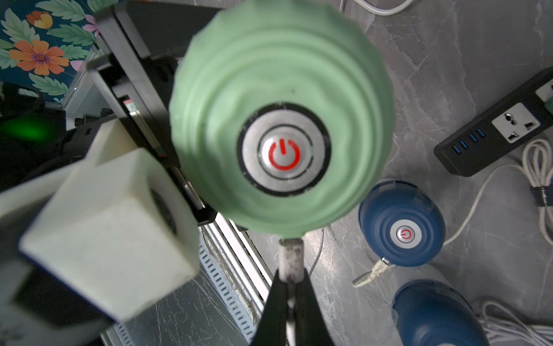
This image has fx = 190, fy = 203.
[INFO] point (497, 240) depth estimate: 0.272m
[INFO] point (497, 43) depth estimate: 0.257m
[INFO] point (156, 141) depth estimate: 0.106m
[INFO] point (295, 315) depth estimate: 0.075m
[INFO] point (474, 241) depth estimate: 0.280m
[INFO] point (425, 281) depth estimate: 0.251m
[INFO] distance point (156, 141) to point (497, 43): 0.410m
[INFO] depth of point (137, 132): 0.104m
